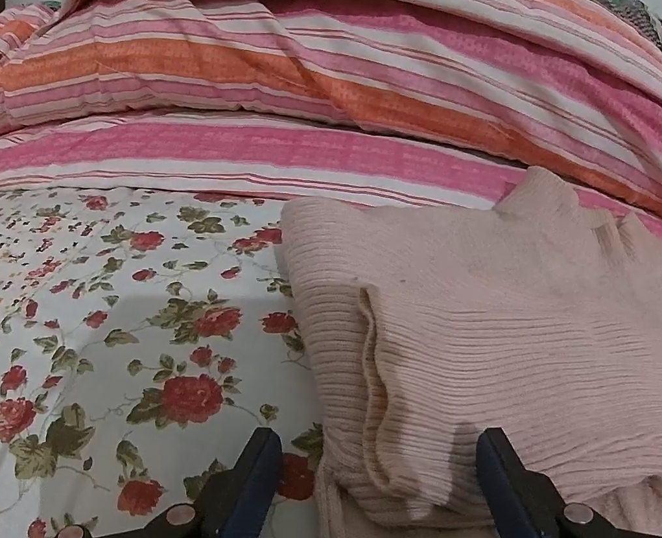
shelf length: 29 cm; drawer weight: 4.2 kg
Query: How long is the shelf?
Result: The shelf is 29 cm long.
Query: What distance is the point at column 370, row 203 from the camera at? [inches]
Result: 10.0 in
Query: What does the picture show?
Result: A folded pale pink ribbed garment lies on a floral sheet in front of striped pink and orange fabric, with two dark gripper fingers at the bottom edge.
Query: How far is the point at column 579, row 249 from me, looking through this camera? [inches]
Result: 9.0 in
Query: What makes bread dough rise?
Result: Yeast
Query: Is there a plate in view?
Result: No, there isn't.
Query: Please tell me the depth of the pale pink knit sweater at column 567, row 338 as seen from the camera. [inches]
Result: 5.1 in
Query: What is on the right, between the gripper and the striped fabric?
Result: A folded pale pink ribbed garment
